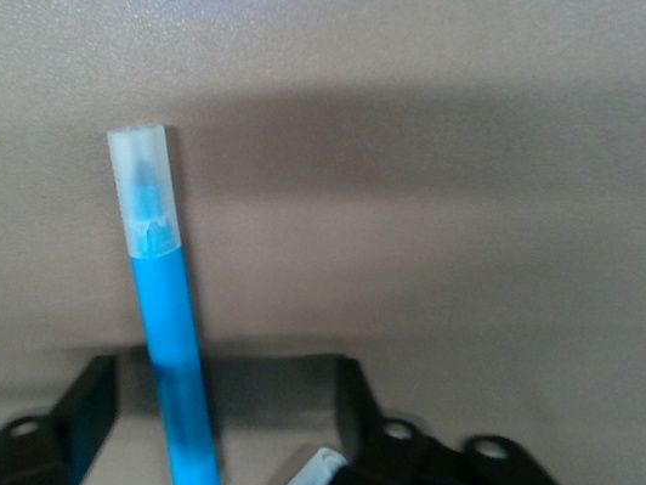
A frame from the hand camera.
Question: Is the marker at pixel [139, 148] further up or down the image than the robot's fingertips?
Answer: up

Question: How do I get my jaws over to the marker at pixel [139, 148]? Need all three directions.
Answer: left 23 millimetres, up 79 millimetres, back 27 millimetres

